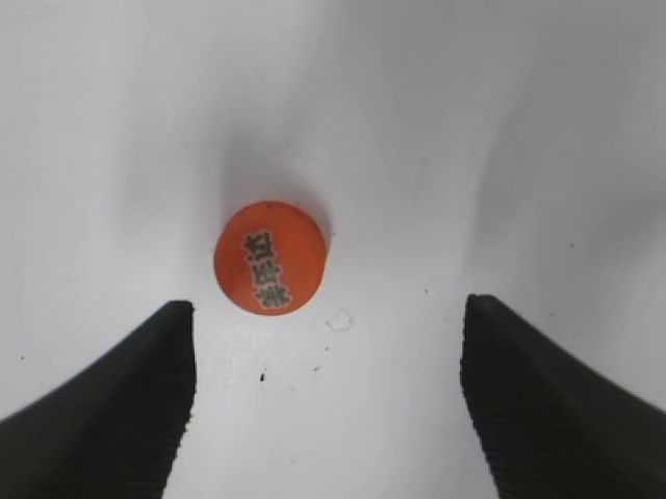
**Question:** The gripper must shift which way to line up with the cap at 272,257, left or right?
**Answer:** Left.

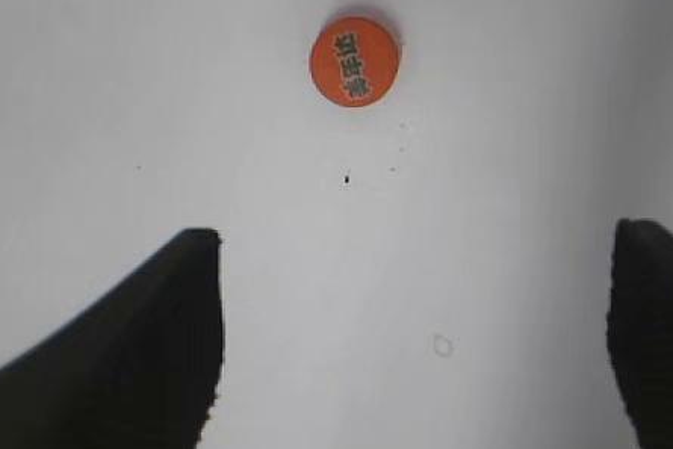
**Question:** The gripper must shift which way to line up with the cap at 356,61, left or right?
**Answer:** Left.

